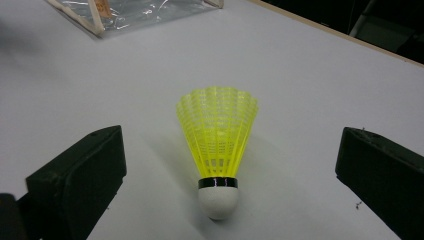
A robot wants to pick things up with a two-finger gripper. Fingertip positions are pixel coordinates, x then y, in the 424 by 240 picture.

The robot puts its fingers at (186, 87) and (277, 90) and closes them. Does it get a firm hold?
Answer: No

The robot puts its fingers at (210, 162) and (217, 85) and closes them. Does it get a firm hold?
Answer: No

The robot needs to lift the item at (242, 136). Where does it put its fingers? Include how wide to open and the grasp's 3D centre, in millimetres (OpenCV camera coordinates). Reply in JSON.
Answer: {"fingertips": [[174, 137], [261, 116]], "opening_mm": 72, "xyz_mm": [8, 4, 164]}

